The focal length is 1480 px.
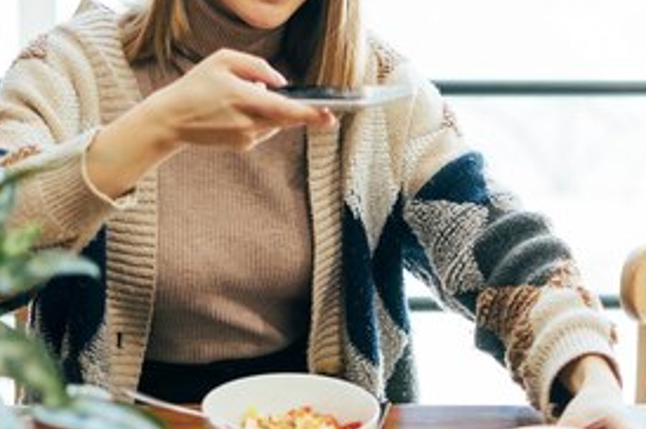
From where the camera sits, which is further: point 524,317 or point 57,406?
point 524,317

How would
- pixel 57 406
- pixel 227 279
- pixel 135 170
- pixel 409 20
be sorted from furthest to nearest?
1. pixel 409 20
2. pixel 227 279
3. pixel 135 170
4. pixel 57 406

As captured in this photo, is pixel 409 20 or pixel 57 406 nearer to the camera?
pixel 57 406

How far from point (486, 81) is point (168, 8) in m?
0.73

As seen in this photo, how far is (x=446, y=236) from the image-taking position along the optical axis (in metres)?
1.57

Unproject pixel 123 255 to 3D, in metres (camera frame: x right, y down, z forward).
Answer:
(-0.21, 0.04, 1.58)

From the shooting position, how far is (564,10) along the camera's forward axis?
247 centimetres

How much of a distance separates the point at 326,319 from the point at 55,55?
1.35 feet

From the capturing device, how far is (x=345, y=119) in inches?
64.5

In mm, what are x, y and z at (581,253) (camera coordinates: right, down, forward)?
(445, 67, 2547)

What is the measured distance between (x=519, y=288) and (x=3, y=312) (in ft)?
1.67

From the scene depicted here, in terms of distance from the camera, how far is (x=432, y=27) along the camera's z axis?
246cm

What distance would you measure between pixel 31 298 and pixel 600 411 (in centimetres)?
62

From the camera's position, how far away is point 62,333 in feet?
5.26

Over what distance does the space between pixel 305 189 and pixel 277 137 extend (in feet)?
0.22

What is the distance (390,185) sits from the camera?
1.65 metres

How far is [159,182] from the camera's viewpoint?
1.62 m

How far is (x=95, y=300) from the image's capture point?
156cm

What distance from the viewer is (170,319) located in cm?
163

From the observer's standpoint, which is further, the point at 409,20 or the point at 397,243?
the point at 409,20

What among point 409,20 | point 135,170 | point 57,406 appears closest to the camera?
point 57,406

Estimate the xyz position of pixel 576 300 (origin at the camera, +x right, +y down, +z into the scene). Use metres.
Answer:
(0.24, 0.08, 1.40)

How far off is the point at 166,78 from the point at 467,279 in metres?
0.42
